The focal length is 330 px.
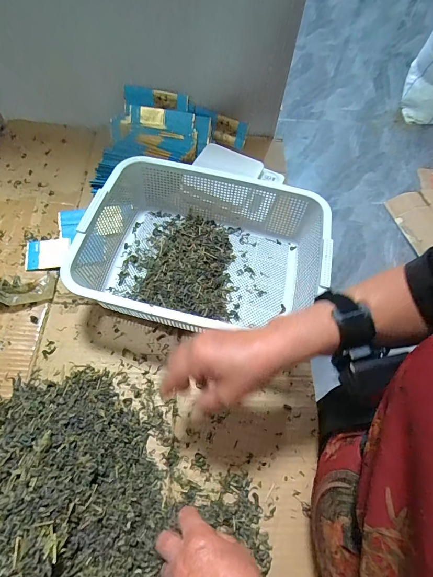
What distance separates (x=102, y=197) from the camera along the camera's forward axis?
19.34 inches

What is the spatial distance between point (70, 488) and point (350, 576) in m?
0.273

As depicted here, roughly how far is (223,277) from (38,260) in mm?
310

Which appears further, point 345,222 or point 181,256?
point 345,222

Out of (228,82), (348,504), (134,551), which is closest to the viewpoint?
(348,504)

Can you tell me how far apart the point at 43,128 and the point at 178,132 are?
297 mm

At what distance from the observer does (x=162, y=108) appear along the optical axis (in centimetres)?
65.0

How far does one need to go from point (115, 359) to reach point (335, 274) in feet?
3.931

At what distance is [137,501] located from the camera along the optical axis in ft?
1.281

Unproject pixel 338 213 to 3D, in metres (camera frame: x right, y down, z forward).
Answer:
(0.644, -0.396, 1.719)

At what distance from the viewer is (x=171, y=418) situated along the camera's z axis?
1.463 feet

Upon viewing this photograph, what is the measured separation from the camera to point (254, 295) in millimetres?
533

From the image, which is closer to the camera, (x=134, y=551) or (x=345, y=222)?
(x=134, y=551)

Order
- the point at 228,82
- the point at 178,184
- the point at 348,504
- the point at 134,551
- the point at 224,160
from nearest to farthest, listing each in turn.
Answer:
the point at 348,504 → the point at 134,551 → the point at 178,184 → the point at 224,160 → the point at 228,82

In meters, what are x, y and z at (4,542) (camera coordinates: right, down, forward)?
(-0.181, 0.217, 0.279)

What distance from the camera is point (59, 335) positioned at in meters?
0.494

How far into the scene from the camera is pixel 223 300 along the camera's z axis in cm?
52.0

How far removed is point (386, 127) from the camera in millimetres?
2171

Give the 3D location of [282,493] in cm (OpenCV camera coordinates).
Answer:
(8.3, 25.8, 41.1)

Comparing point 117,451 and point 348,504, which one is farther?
point 117,451

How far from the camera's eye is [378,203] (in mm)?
1773

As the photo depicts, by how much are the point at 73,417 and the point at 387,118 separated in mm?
2647

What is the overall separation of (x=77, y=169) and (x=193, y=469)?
1.953 feet
